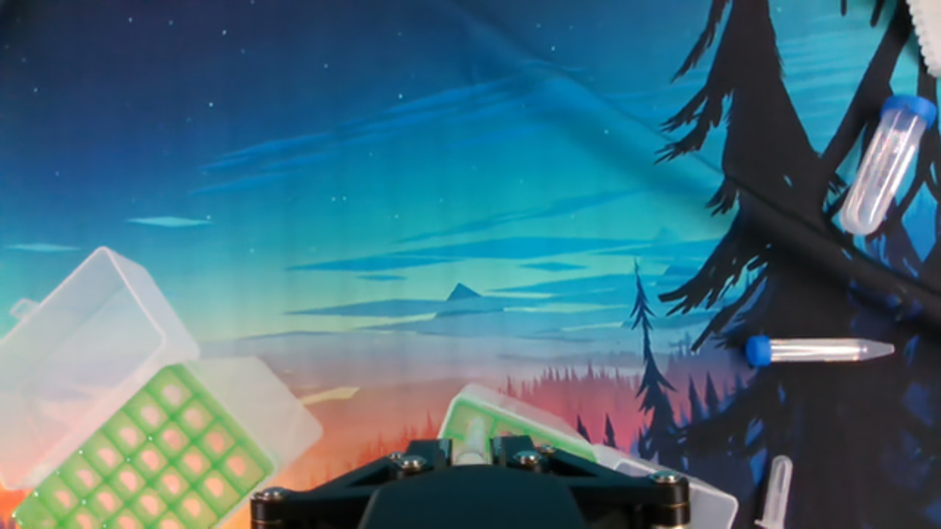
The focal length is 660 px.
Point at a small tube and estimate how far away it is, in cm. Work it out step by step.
Pixel: (909, 112)
Edge pixels: (850, 231), (917, 97)
Apparent size = √((917 − 850)² + (231 − 97)²) = 150 px
True size ≈ 10.6 cm
Distance from the camera = focal length × true size ÷ apparent size = 660 × 10.6 ÷ 150 = 46.6 cm
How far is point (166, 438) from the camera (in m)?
0.369
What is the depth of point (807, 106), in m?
0.508
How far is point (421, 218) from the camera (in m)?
0.510
